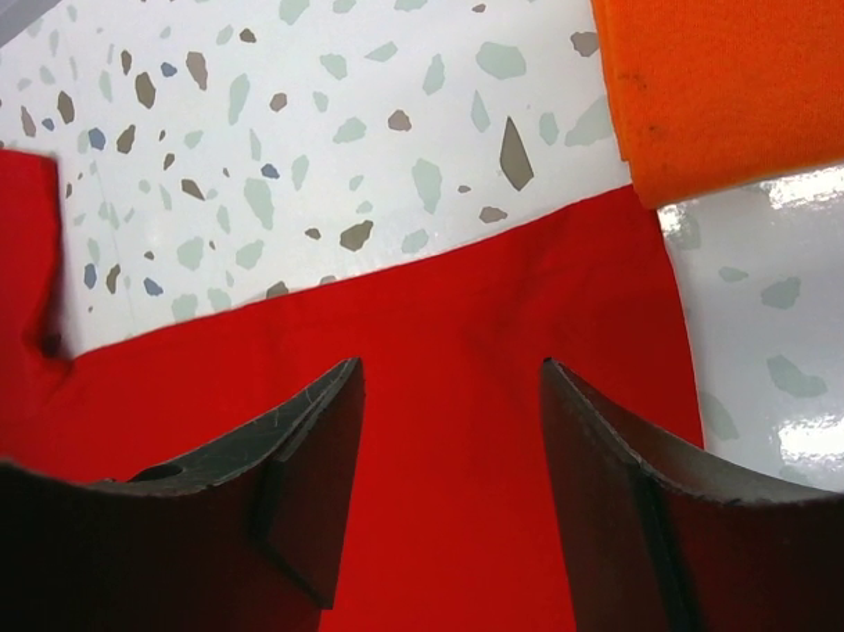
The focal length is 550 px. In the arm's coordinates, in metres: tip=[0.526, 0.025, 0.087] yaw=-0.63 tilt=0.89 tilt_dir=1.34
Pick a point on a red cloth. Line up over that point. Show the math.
Red cloth: pixel (453, 545)
Spot straight below the gripper: (528, 341)
Error right in the image ≈ -0.034 m
Error up in the image ≈ -0.092 m
Image right, in the arm's axes = (cos(yaw), sin(yaw)) = (cos(-0.63), sin(-0.63)) = (0.808, -0.589)
Image up, in the arm's axes = (-sin(yaw), cos(yaw)) = (0.589, 0.808)
Move = error right × image right + error up × image up = -0.034 × (0.808, -0.589) + (-0.092) × (0.589, 0.808) = (-0.082, -0.054) m
Goal = tip + move = (0.526, 0.025) + (-0.082, -0.054) = (0.444, -0.029) m
Length of the move = √((-0.082)² + (-0.054)²) = 0.098 m
Lined up to begin with (within 0.02 m)? 0.098 ≥ 0.02, so no
